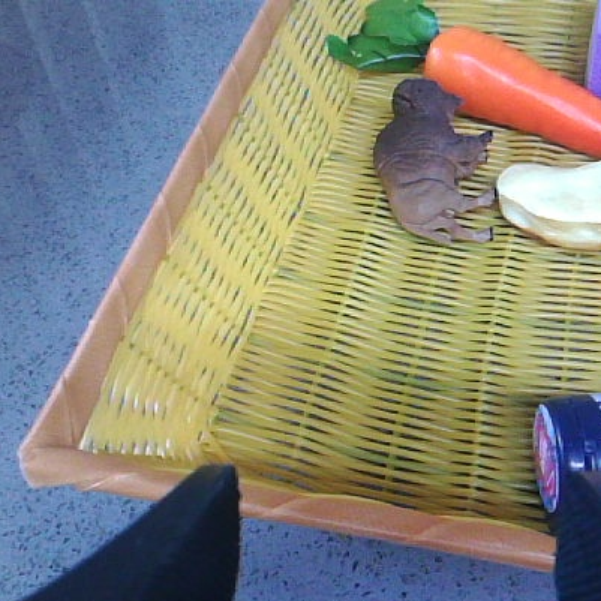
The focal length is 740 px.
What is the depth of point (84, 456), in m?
0.23
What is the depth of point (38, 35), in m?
0.47
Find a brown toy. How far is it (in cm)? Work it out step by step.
Location: (421, 156)
Endpoints: (373, 163), (486, 158)
Size in the image = √((486 - 373)² + (163 - 158)²) = 113 px
Physical size ≈ 5.8 cm
Distance from the camera = focal length · physical size / size in the image = 740 · 5.8 / 113 = 38.0 cm
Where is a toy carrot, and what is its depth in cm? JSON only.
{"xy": [504, 89], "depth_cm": 39.2}
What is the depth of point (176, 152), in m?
0.41
